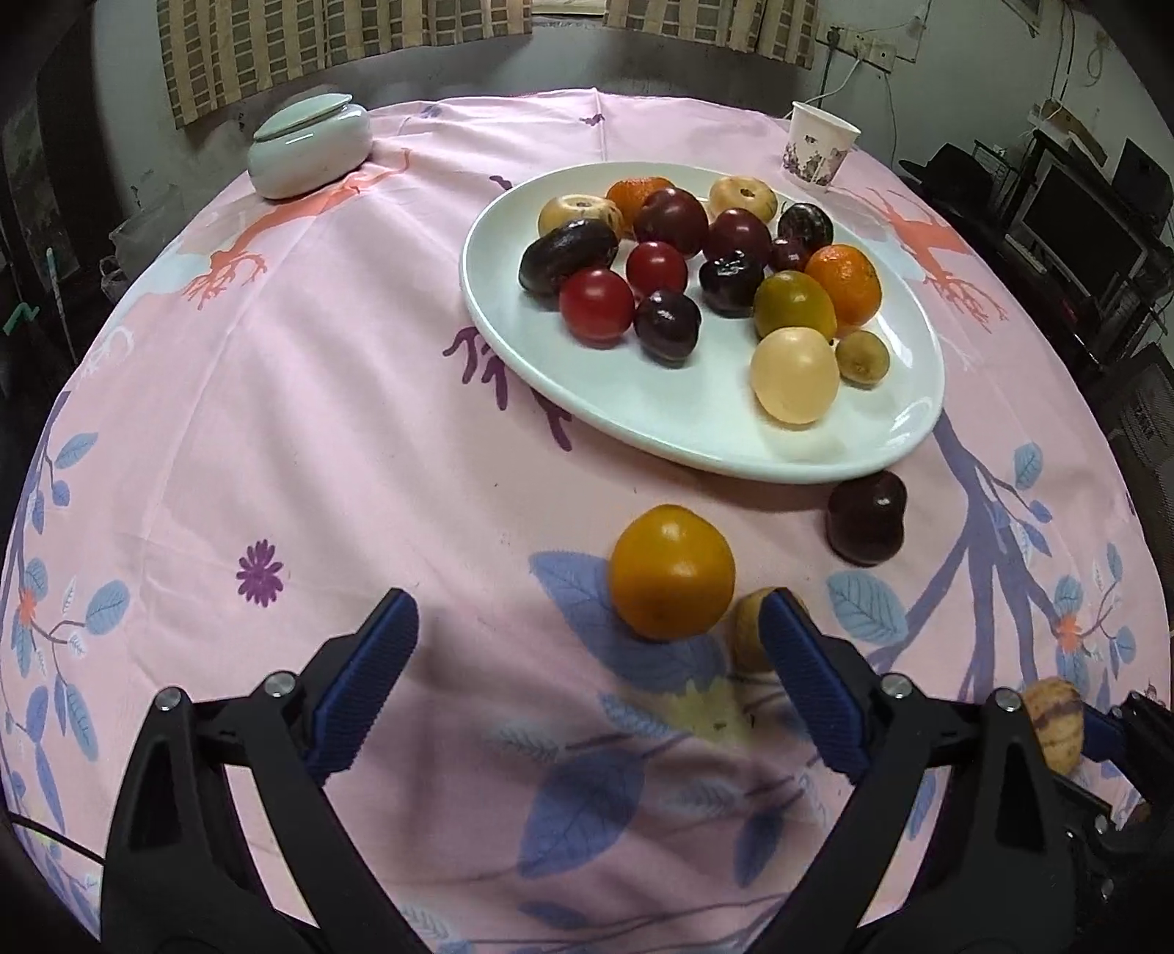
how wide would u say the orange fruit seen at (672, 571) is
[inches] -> Looks like 1.5 inches.
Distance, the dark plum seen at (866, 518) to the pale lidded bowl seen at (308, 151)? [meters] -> The distance is about 0.494 meters.
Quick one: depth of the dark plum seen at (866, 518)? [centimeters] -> About 13.8 centimeters from the camera.
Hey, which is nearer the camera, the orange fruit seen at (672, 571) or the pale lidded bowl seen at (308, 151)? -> the orange fruit
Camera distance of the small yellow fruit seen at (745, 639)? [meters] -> The small yellow fruit seen at (745, 639) sits about 0.130 meters away.
